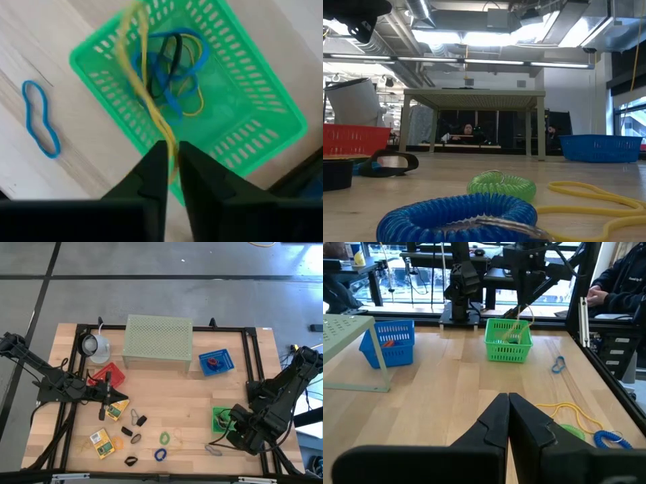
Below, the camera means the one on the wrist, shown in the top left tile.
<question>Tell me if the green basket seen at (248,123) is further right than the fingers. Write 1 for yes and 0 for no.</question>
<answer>1</answer>
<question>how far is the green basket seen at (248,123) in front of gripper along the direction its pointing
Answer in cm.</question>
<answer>10.6 centimeters or so.</answer>
